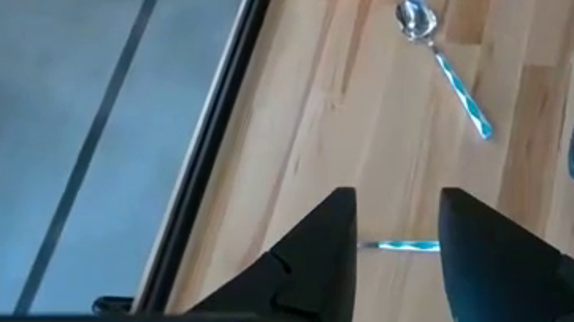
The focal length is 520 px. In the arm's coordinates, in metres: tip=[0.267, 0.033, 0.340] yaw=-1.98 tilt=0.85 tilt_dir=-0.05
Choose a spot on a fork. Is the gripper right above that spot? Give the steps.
Fork: pixel (401, 243)
Going straight down, the gripper lands at: (544, 319)
Offset right in the image: about -0.115 m
Offset up in the image: about 0.070 m
Image right, in the arm's axes = (cos(yaw), sin(yaw)) = (cos(-1.98), sin(-1.98)) = (-0.398, -0.917)
Image up, in the arm's axes = (-sin(yaw), cos(yaw)) = (0.917, -0.398)
Move = offset right * image right + offset up * image up = -0.115 * (-0.398, -0.917) + 0.070 * (0.917, -0.398) = (0.110, 0.078) m
Goal = tip + move = (0.267, 0.033) + (0.110, 0.078) = (0.377, 0.111) m
Distance to move = sqrt(0.110^2 + 0.078^2) = 0.135 m
Lined up (within 0.02 m)? 0.135 >= 0.02, so no
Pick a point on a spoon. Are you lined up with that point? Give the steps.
Spoon: pixel (440, 57)
Going straight down, the gripper lands at: (544, 319)
Offset right in the image: about -0.064 m
Offset up in the image: about 0.250 m
Image right, in the arm's axes = (cos(yaw), sin(yaw)) = (cos(-1.98), sin(-1.98)) = (-0.398, -0.917)
Image up, in the arm's axes = (-sin(yaw), cos(yaw)) = (0.917, -0.398)
Move = offset right * image right + offset up * image up = -0.064 * (-0.398, -0.917) + 0.250 * (0.917, -0.398) = (0.255, -0.041) m
Goal = tip + move = (0.267, 0.033) + (0.255, -0.041) = (0.522, -0.008) m
Distance to move = sqrt(0.255^2 + (-0.041)^2) = 0.258 m
Lined up (within 0.02 m)? 0.258 >= 0.02, so no
